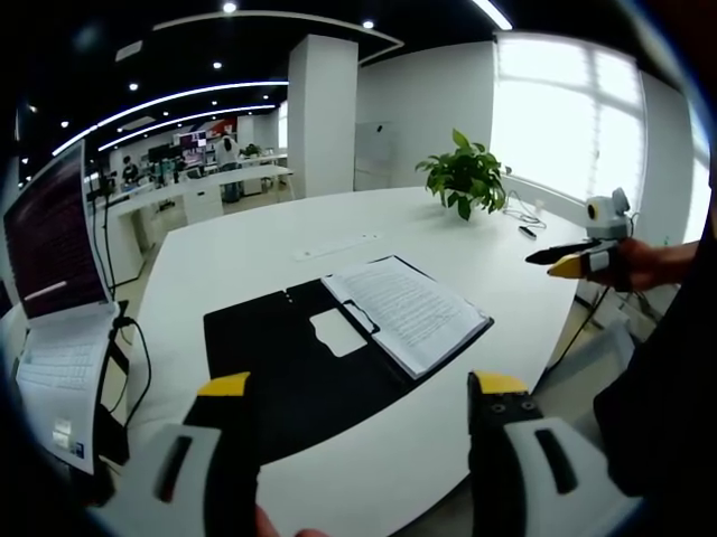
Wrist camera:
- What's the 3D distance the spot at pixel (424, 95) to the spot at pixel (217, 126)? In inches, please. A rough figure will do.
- 252 inches
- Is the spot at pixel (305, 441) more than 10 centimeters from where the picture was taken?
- Yes
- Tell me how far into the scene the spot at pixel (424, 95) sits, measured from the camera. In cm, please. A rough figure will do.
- 238 centimeters
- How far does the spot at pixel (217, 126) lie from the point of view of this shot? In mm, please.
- 5330 millimeters
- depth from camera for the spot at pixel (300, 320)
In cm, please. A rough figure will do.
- 41 centimeters
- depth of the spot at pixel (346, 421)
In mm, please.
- 253 millimeters
